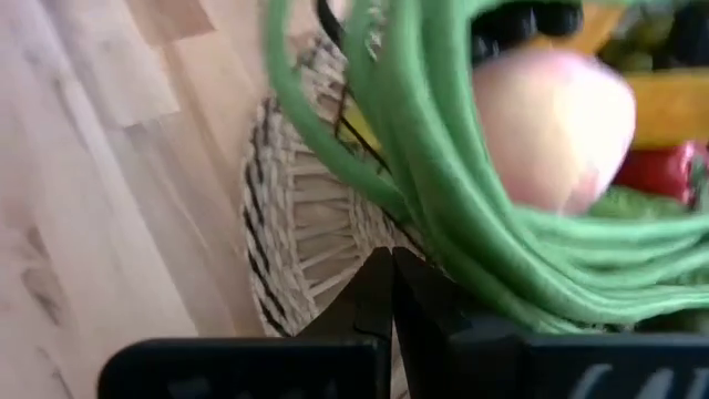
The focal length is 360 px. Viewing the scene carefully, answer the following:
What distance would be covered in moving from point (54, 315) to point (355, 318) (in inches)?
7.35

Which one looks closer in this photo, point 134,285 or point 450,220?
point 450,220

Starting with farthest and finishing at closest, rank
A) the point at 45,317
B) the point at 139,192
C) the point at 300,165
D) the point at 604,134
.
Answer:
the point at 300,165
the point at 139,192
the point at 45,317
the point at 604,134

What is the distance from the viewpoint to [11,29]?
0.210m

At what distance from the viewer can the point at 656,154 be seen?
0.204m

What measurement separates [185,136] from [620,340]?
232 millimetres

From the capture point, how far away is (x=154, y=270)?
0.624 feet

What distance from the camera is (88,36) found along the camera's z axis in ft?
0.726

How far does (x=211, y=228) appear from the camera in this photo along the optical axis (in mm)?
205

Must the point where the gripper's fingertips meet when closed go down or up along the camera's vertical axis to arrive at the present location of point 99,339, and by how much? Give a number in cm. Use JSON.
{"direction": "down", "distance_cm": 5.1}

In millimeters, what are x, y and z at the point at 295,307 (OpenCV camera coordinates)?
(-38, 62, 204)

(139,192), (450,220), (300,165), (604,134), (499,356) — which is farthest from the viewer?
(300,165)

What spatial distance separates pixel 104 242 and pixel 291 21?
19.5 centimetres

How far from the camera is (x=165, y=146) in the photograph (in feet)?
0.699

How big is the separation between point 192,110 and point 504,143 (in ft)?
0.628

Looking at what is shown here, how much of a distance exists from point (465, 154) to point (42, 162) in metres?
0.226

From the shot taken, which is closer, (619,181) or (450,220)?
(450,220)

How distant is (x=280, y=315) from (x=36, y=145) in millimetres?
163

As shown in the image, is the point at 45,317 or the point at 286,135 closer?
the point at 45,317

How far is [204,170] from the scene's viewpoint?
0.215 m

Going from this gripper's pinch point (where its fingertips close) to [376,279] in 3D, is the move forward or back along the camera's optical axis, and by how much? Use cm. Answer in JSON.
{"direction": "back", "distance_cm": 2.9}

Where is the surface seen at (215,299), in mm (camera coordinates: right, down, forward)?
(-79, 55, 194)

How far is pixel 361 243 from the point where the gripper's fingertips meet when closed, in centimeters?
11.9

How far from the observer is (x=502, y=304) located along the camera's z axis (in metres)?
0.081

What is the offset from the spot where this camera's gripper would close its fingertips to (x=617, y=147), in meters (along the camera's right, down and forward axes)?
(0.081, -0.037, 0.018)

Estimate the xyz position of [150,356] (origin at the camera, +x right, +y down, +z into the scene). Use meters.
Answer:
(-0.020, 0.015, 0.034)

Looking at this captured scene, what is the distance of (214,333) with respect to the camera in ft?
0.619
